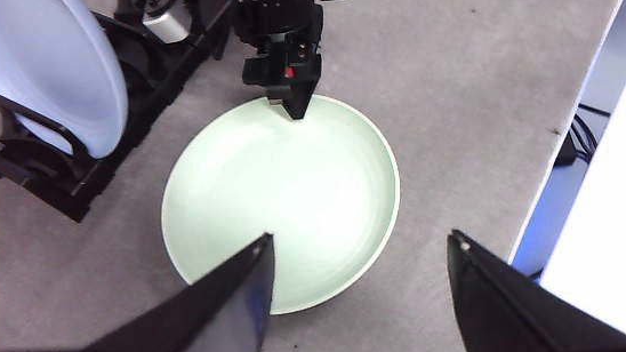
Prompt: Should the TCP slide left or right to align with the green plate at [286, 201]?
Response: left

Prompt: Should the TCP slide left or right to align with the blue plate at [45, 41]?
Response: left

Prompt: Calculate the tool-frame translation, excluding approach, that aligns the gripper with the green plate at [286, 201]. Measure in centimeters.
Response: left by 6.6 cm, down by 13.4 cm

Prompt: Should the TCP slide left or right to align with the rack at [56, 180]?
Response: left

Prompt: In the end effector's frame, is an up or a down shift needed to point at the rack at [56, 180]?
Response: down

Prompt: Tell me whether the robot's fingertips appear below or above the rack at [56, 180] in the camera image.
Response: below

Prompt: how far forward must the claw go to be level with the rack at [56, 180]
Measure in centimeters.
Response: approximately 31.3 cm

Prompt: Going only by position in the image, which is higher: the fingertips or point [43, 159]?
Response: point [43, 159]

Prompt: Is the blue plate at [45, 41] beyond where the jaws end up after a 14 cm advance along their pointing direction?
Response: yes

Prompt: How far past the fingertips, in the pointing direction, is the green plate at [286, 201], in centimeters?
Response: approximately 29.3 cm

